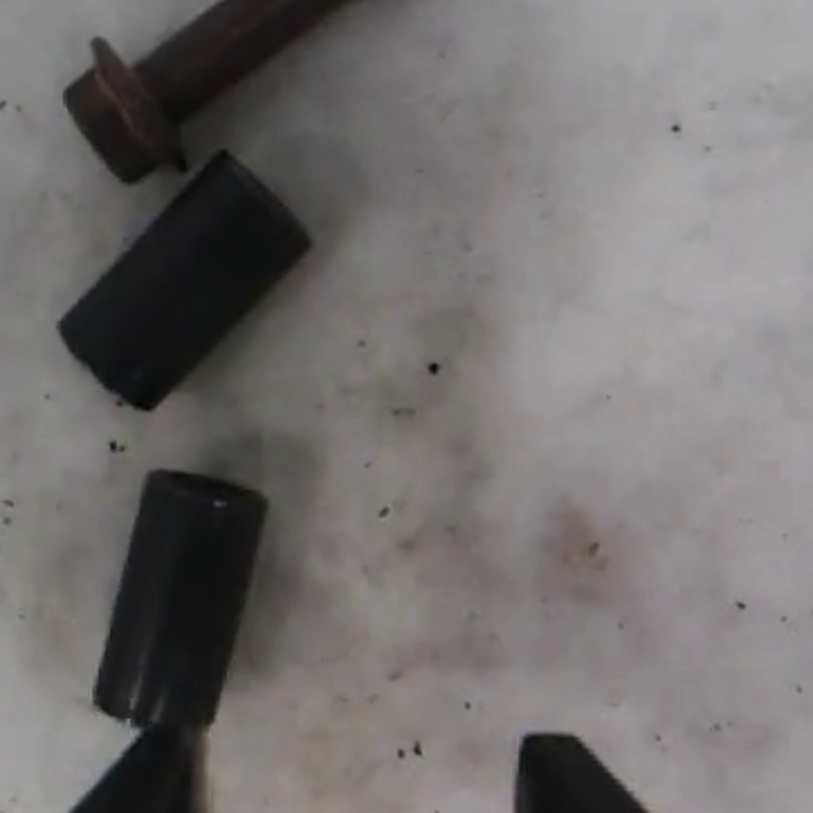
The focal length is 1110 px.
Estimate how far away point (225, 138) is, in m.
0.158
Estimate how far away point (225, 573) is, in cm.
15.2
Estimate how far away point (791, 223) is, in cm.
15.0
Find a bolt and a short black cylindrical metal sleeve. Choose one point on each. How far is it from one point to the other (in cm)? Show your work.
Bolt: at (129, 111), depth ≈ 14.6 cm
Short black cylindrical metal sleeve: at (185, 585), depth ≈ 15.1 cm
Difference in the image plane ≈ 6.3 cm
Depth difference = 15.1 - 14.6 = 0.5 cm
Straight-line distance = √(difference in the image plane² + depth difference²) = √(6.3² + 0.5²) = 6.3 cm
